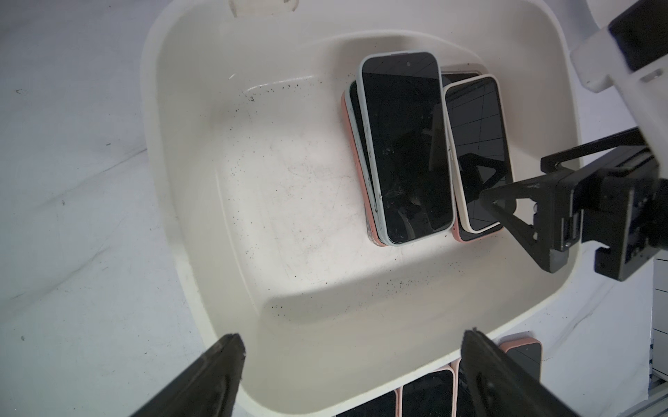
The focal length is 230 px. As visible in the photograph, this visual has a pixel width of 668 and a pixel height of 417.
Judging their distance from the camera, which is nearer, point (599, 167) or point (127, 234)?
point (599, 167)

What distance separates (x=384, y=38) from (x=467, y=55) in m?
0.106

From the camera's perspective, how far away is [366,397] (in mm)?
196

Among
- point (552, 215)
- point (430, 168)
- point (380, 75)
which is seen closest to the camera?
point (552, 215)

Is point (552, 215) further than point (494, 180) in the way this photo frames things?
No

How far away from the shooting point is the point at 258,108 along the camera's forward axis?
0.212 m

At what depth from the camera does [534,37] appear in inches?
8.63

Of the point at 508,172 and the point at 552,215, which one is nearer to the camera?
the point at 552,215

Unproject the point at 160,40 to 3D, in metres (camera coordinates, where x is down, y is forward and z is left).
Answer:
(-0.083, 0.123, 0.096)

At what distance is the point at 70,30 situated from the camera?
174 millimetres

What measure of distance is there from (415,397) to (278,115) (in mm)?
332

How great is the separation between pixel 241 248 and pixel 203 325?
0.272 feet

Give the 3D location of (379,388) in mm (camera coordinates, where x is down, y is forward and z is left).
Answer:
(144, 200, -32)

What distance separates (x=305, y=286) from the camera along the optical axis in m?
0.236

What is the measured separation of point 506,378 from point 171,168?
0.178 meters

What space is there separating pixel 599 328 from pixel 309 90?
57.6cm

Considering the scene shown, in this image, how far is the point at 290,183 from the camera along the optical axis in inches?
8.84

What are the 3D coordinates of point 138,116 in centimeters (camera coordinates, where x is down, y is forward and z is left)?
(-7.0, 18.9, 16.5)

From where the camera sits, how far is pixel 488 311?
0.242 m

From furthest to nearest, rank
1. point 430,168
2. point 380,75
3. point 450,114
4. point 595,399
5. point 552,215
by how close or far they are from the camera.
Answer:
point 595,399 → point 450,114 → point 430,168 → point 380,75 → point 552,215

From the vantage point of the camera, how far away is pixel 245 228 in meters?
0.215

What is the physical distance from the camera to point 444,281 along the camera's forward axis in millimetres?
284

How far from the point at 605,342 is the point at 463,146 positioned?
455 mm
